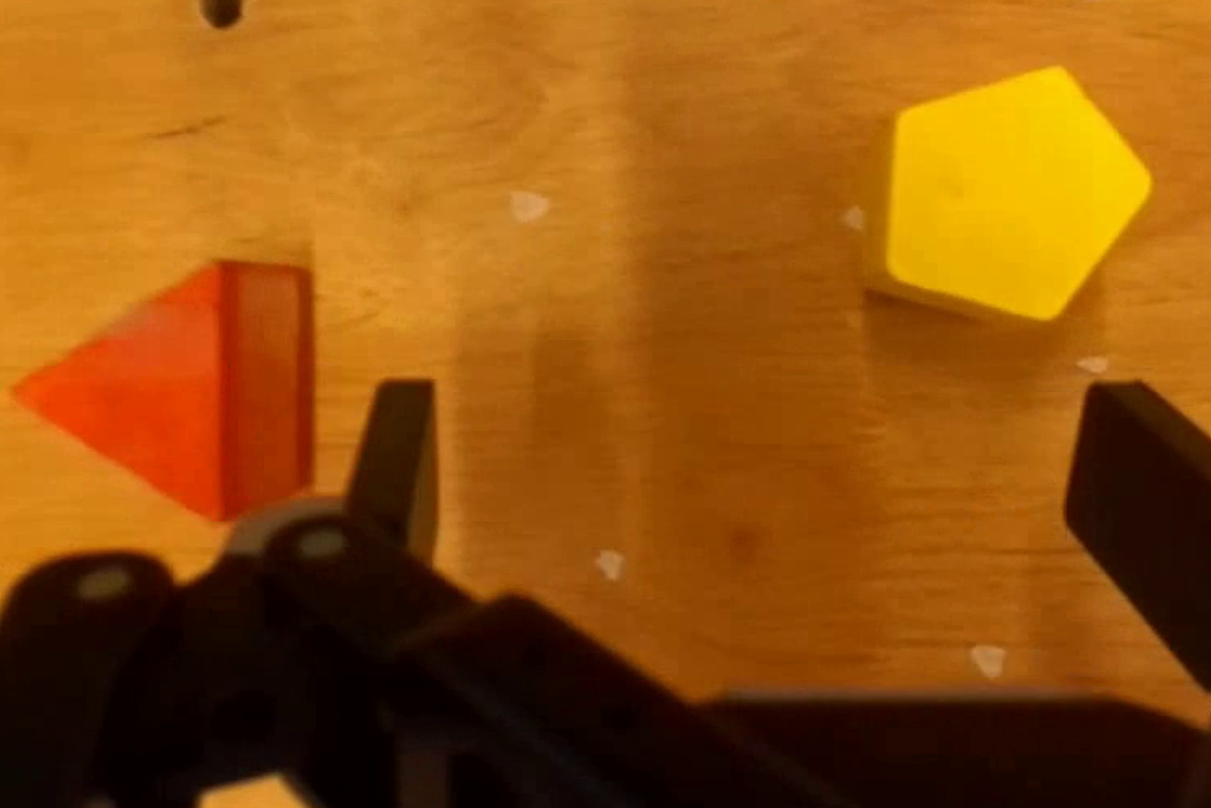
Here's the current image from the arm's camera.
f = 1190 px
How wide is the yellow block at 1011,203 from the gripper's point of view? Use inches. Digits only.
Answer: 1.5
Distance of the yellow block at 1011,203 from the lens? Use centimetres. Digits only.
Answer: 18.3
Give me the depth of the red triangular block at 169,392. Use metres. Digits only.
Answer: 0.205
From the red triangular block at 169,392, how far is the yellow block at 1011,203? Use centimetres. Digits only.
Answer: 14.2
